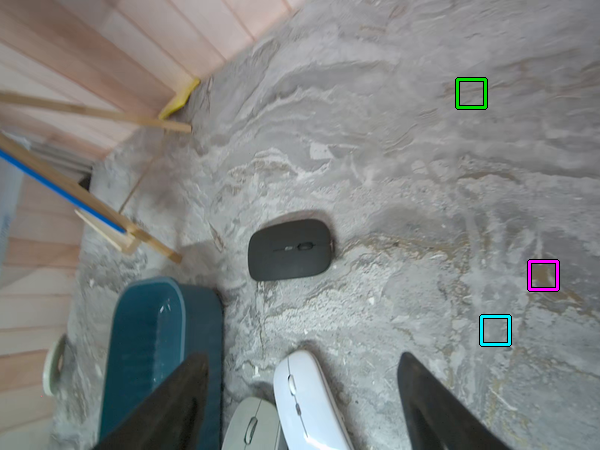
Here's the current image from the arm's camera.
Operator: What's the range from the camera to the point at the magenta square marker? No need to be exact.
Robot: About 173 mm.
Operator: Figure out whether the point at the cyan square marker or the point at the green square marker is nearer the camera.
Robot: The point at the cyan square marker.
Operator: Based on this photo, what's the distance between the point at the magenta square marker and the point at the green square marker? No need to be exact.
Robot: About 148 mm.
